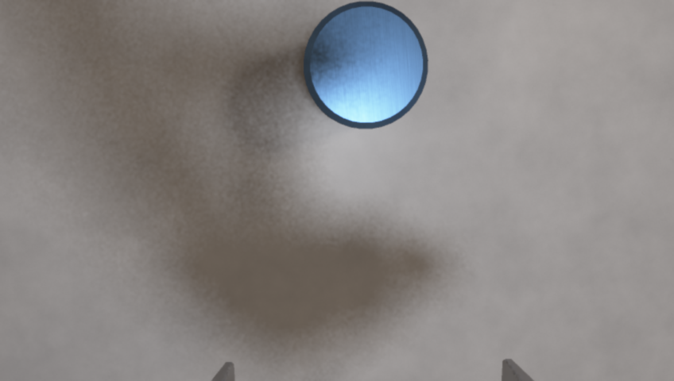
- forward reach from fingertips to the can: 0.13 m
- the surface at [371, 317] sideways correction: 0.02 m right
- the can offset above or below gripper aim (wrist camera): 0.12 m up
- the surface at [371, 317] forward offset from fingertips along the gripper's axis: 0.23 m
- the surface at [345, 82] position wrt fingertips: 0.01 m left, then 0.11 m up, then 0.13 m forward
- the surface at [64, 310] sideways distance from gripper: 0.24 m left
